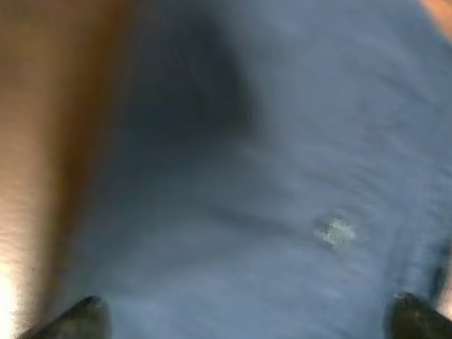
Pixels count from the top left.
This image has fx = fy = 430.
Q1. How far forward must the end effector still travel before its fingertips draw level with the blue cloth seen at (285, 179)? Report lengths in centimeters. Digits only.
A1. 12.1

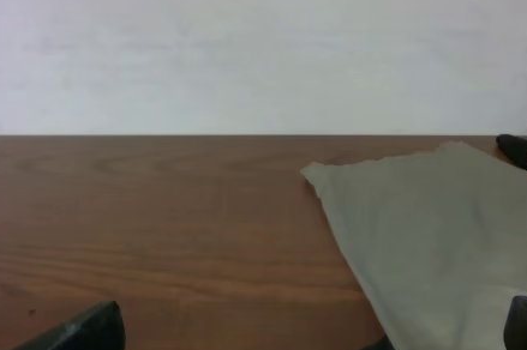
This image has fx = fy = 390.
Q2. How far forward must the end effector still travel before its fingertips draw level with the khaki garments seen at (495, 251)? Report lengths in centimeters. Digits only.
A2. 21.9

